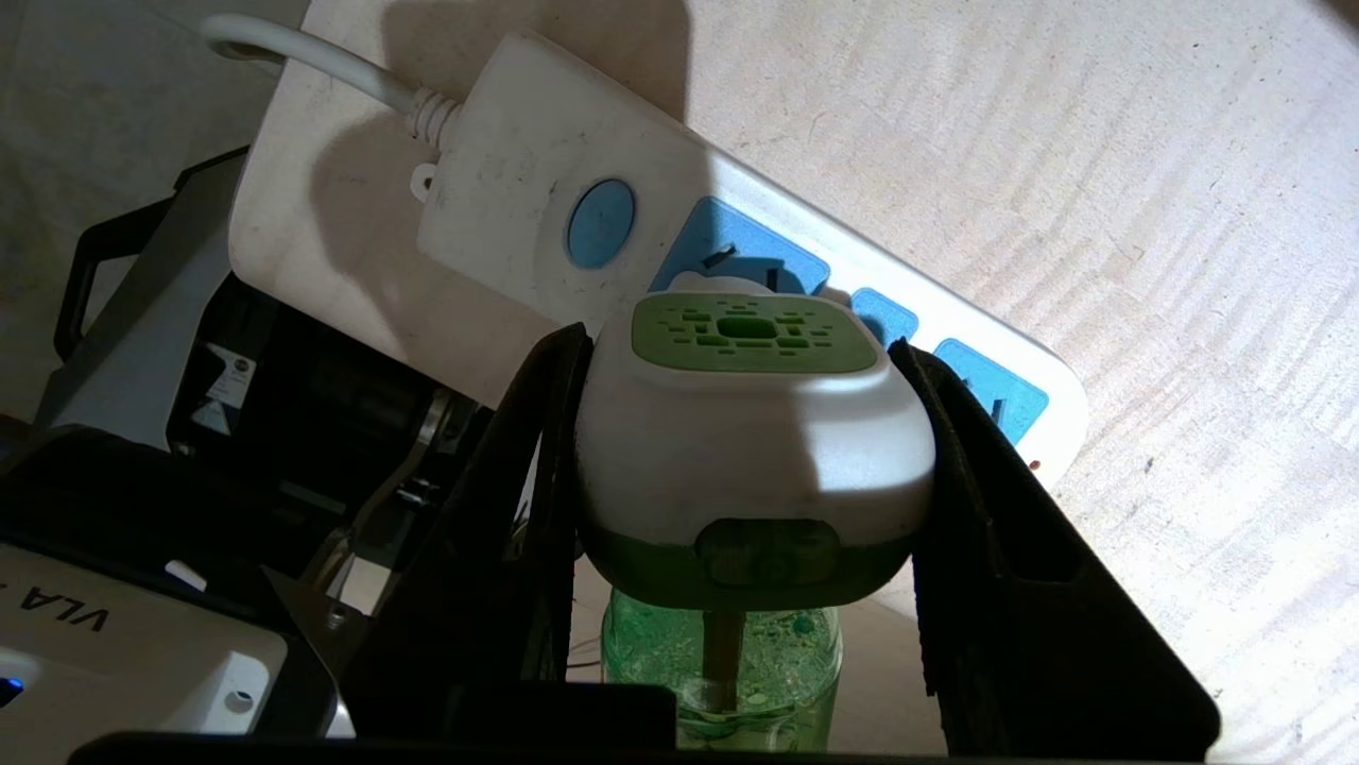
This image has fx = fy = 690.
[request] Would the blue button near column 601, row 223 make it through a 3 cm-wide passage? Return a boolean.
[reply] True
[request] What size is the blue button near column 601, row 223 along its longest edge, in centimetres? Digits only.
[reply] 2.1
